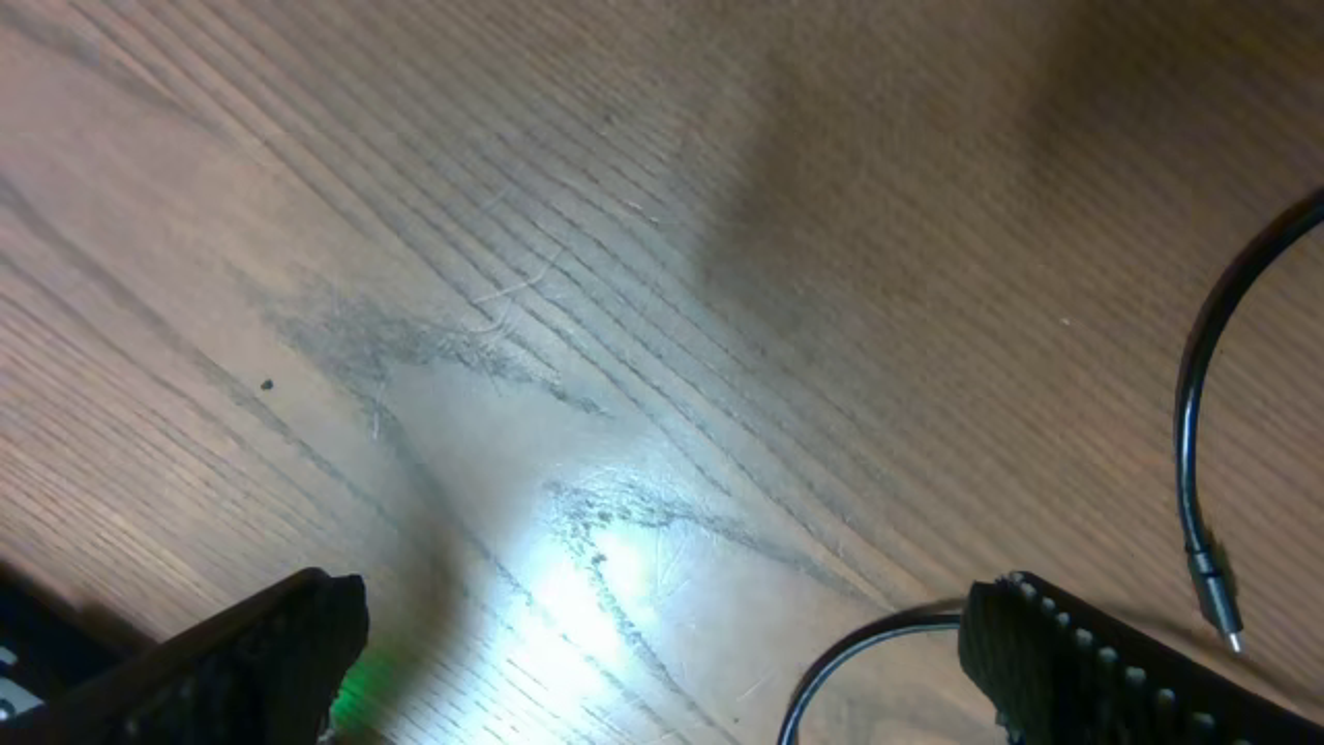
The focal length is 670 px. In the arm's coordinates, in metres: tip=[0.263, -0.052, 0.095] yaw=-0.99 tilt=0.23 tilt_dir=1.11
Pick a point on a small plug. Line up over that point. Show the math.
Small plug: at (1215, 590)
Where the gripper would land: (705, 395)
Gap right in the picture ≈ 0.148 m
Gap up in the picture ≈ -0.050 m
Picture right, in the arm's axes = (cos(yaw), sin(yaw)) = (cos(-0.99), sin(-0.99)) = (0.549, -0.836)
Picture up, in the arm's axes = (-sin(yaw), cos(yaw)) = (0.836, 0.549)
Move = gap right × picture right + gap up × picture up = 0.148 × (0.549, -0.836) + (-0.050) × (0.836, 0.549) = (0.039, -0.151) m
New position = tip + move = (0.263, -0.052) + (0.039, -0.151) = (0.302, -0.203) m
Length of the move = √(0.039² + (-0.151)²) = 0.156 m
Lined up already (within 0.02 m)? 0.156 ≥ 0.02, so no
